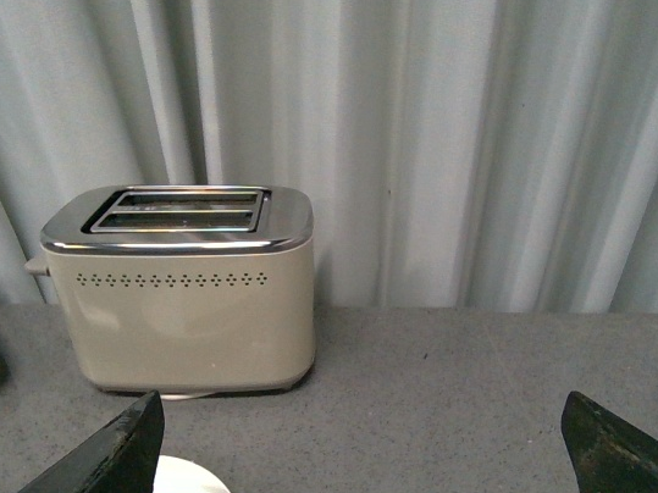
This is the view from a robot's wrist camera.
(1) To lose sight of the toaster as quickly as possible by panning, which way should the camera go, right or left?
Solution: right
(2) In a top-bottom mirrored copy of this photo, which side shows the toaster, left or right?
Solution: left
